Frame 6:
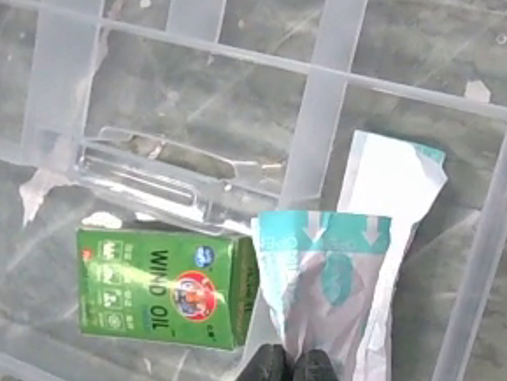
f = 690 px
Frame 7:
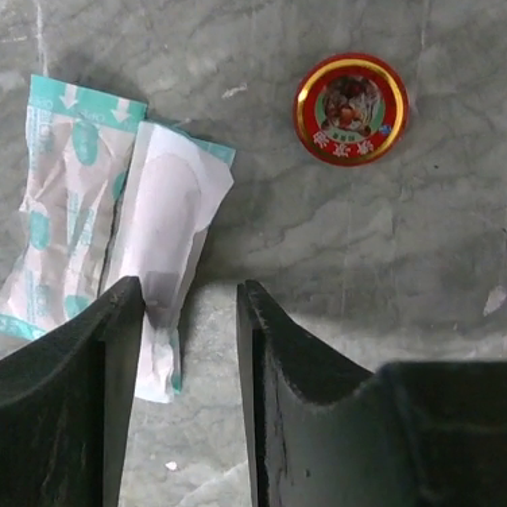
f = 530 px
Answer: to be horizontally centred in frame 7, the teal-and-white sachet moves right.
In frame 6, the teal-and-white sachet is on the right.
